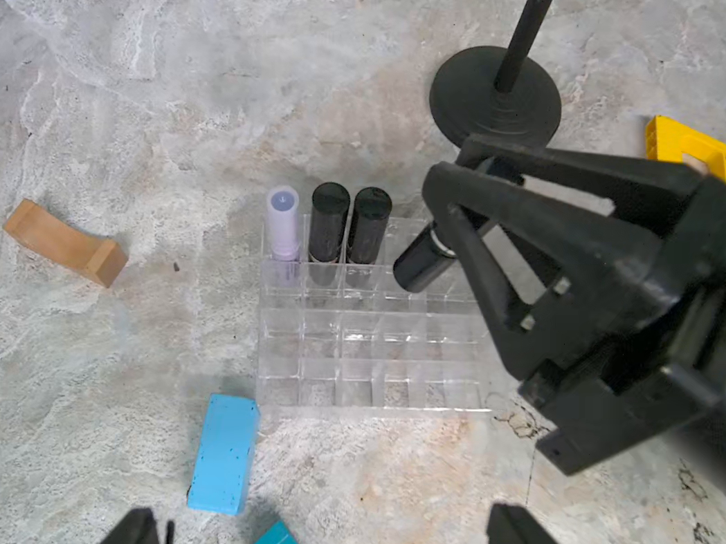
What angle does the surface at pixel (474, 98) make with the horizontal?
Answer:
13°
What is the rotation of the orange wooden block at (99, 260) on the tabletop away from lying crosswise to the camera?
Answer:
23°
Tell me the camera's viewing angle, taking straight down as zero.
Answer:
26°
